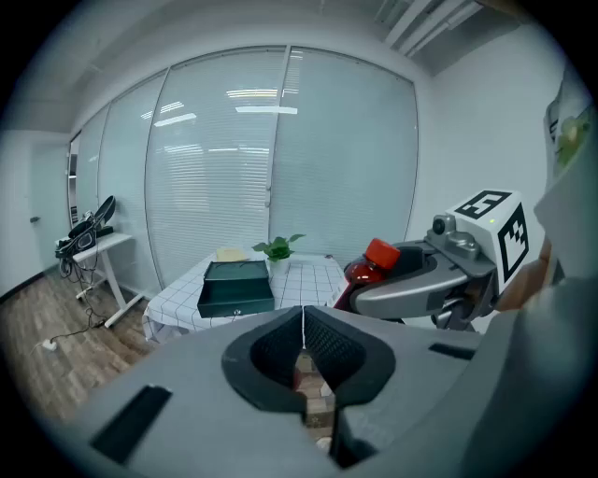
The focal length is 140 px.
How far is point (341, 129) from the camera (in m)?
0.775
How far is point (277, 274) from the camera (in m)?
0.676
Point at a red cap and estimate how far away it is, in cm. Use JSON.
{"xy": [380, 253], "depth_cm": 11.4}
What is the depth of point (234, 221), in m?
0.925
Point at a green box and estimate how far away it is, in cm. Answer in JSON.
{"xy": [234, 286], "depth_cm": 49.2}
